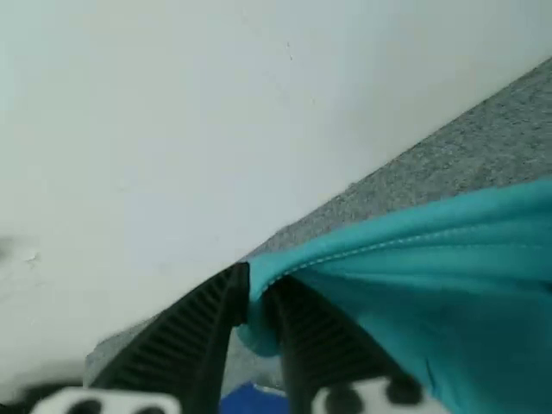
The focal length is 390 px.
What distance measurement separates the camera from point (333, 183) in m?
0.459

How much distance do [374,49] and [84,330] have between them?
489 millimetres

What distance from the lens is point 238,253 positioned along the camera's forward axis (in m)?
0.486

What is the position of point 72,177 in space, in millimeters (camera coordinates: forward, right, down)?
(381, -189, -25)

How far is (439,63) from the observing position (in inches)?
15.75

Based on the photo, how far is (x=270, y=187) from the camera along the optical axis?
458mm

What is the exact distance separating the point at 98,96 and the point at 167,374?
0.996ft

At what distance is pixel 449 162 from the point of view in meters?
0.390

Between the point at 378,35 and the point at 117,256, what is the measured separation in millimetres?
371

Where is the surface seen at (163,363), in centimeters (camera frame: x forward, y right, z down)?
(8.8, -2.3, 3.6)

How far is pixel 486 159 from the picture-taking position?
0.372 metres

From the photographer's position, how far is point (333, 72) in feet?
1.238

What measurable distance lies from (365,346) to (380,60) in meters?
0.348

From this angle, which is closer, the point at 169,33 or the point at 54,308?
the point at 169,33

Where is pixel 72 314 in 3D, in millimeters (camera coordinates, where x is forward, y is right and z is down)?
(514, -255, 145)

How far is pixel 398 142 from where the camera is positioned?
444 millimetres

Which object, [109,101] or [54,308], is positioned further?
[54,308]

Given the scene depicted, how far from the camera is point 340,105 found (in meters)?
0.406

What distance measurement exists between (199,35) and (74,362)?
0.471 m

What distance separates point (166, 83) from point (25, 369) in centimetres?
46.2

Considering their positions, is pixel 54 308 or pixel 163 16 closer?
pixel 163 16
